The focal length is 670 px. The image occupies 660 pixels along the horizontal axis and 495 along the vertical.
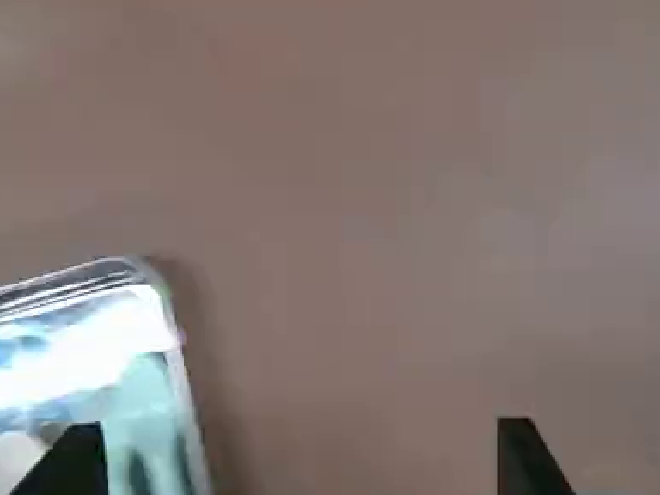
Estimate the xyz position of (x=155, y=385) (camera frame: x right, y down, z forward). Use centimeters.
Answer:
(-9.3, 7.3, 36.4)

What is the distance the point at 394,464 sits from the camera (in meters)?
0.353

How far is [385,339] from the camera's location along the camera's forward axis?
36.1 cm

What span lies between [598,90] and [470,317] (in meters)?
0.148

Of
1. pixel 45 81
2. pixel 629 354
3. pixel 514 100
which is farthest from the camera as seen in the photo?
pixel 45 81

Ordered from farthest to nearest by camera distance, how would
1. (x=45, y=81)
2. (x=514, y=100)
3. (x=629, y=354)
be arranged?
(x=45, y=81), (x=514, y=100), (x=629, y=354)

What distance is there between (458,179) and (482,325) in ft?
0.265

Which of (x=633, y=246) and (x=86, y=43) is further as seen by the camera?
(x=86, y=43)

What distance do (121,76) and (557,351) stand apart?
29.4 centimetres

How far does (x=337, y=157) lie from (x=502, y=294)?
0.118 meters

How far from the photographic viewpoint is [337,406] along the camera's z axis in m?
0.359

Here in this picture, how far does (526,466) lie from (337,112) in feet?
0.943

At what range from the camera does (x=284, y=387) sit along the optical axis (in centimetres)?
36.3

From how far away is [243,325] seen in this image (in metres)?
0.369

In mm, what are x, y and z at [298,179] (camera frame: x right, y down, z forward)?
(-18, -39, 377)

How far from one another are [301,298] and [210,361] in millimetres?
60

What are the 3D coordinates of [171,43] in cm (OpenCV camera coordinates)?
(-9.6, -12.3, 39.4)

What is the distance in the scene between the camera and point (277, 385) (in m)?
0.364

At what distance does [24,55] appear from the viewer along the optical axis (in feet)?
1.317

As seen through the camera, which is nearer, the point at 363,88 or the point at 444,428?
the point at 444,428

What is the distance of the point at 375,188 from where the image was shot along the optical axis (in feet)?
1.221

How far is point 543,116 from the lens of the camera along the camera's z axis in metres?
0.368
